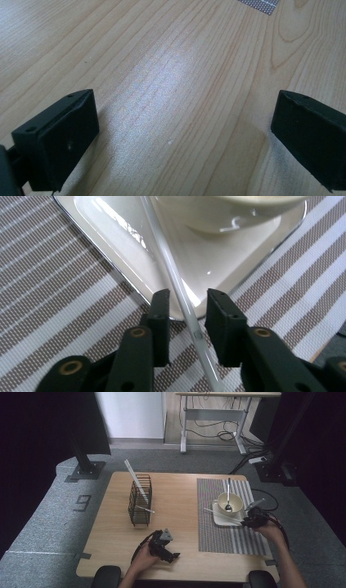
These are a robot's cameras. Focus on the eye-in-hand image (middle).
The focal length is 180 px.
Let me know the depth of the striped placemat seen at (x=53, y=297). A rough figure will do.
approx. 5 in

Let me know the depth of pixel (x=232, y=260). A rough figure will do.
approx. 5 in

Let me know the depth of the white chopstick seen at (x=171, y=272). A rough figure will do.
approx. 5 in

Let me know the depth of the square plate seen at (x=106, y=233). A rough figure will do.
approx. 5 in

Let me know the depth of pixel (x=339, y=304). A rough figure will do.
approx. 6 in

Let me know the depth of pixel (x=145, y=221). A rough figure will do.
approx. 5 in

